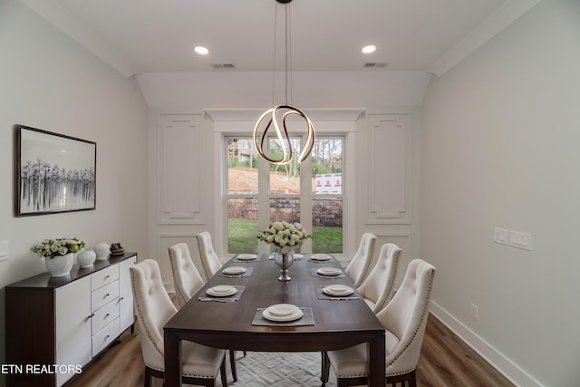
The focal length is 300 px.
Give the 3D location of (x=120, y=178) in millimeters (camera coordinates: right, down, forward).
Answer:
(-1960, -167, 3443)

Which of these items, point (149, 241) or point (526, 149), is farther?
point (149, 241)

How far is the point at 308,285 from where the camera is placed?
219 centimetres

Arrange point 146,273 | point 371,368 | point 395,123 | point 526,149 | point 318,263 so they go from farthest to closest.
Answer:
point 395,123
point 318,263
point 526,149
point 146,273
point 371,368

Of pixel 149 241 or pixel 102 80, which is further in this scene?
pixel 149 241

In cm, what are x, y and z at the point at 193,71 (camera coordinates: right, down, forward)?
(-119, -151, 367)

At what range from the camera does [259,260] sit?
2955mm

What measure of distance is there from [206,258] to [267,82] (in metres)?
2.36

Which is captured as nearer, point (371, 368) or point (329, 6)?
point (371, 368)

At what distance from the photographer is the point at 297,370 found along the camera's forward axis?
94.3 inches

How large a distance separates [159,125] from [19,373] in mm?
2999

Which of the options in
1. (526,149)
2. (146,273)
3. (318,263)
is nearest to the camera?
(146,273)

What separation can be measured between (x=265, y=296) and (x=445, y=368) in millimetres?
1672

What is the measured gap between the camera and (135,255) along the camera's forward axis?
3066 mm

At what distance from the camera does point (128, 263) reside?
292 cm

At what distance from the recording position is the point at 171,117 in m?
4.10

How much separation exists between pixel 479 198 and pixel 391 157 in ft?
4.90

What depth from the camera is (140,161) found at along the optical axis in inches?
153

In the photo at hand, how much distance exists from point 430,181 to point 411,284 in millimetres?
2260

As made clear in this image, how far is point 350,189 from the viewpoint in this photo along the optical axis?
4164 millimetres

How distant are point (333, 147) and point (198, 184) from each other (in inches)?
78.6

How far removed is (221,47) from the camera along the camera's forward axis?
10.1 feet

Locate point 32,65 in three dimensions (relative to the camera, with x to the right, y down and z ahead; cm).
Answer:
(-197, -97, 228)
